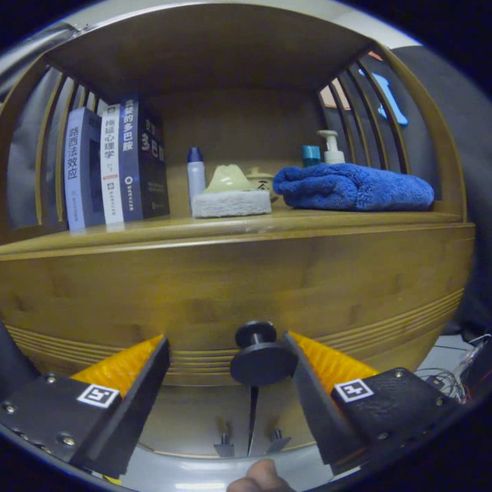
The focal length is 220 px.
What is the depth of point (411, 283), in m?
0.141
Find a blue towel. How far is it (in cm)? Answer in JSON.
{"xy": [327, 186], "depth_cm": 19.0}
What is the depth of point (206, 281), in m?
0.130
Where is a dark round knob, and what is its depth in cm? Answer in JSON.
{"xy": [264, 363], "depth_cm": 11.0}
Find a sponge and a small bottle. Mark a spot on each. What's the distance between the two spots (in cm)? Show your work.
Sponge: pixel (224, 203), depth ≈ 18.4 cm
Small bottle: pixel (194, 158), depth ≈ 35.9 cm
Gap in the image plane ≈ 15.6 cm
Depth gap = 35.9 − 18.4 = 17.5 cm
Distance = √(gap in the image plane² + depth gap²) = √(15.6² + 17.5²) = 23.4 cm
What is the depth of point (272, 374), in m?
0.113
